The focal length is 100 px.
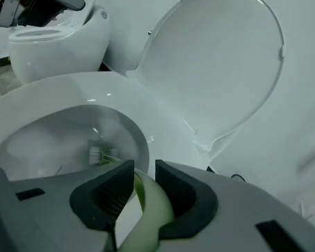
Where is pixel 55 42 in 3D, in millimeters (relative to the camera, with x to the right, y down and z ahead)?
(-480, -386, 264)

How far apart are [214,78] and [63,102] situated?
0.343 meters

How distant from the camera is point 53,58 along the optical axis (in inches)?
12.51

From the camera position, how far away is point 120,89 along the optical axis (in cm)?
23.4

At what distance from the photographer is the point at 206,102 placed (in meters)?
0.250

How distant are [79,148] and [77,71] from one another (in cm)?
54.4

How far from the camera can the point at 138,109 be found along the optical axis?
0.797ft

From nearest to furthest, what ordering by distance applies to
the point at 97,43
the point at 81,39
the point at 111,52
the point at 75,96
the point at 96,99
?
the point at 75,96, the point at 96,99, the point at 81,39, the point at 97,43, the point at 111,52

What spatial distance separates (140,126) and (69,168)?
242mm

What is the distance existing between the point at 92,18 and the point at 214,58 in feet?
2.111

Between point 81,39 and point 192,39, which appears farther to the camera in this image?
point 81,39

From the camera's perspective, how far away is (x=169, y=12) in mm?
203

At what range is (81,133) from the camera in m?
0.240

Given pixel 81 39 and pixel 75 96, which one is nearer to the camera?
pixel 75 96

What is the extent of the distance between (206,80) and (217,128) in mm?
121

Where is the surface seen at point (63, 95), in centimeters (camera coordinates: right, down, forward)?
(-19.0, -5.6, 15.9)

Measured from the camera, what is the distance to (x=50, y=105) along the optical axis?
0.140 metres

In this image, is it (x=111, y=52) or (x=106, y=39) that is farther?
(x=111, y=52)

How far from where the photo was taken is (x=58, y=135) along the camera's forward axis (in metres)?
0.192

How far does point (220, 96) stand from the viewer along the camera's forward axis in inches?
9.04

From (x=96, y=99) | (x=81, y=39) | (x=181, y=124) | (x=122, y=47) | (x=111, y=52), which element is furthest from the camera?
(x=111, y=52)

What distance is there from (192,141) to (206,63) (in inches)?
7.51

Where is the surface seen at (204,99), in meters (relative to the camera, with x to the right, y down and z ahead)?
(0.120, -0.063, 0.250)
